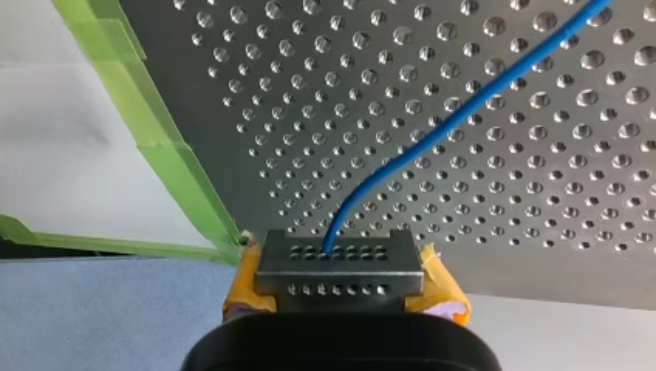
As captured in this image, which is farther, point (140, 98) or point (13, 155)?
point (13, 155)

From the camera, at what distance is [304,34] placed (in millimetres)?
234

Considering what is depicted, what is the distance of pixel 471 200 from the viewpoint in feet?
0.951

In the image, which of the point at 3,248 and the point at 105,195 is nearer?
the point at 105,195

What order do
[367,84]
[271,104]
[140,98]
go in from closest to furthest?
[367,84], [271,104], [140,98]

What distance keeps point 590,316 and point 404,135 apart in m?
0.214

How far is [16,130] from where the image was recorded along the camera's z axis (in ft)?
1.212

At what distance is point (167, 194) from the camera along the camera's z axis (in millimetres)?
376

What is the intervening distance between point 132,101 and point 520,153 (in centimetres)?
24.0

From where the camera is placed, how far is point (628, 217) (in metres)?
0.266

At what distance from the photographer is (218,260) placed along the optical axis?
447 millimetres

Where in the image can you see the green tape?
(186,176)

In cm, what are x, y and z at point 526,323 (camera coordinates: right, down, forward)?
(16.1, 10.2, 38.2)

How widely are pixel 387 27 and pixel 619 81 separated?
10.7 cm

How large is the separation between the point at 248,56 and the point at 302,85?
0.033m

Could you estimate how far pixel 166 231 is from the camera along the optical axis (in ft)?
1.404

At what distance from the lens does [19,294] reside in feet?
1.794

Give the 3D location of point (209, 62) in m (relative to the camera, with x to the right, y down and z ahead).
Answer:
(-0.068, -0.077, 0.263)
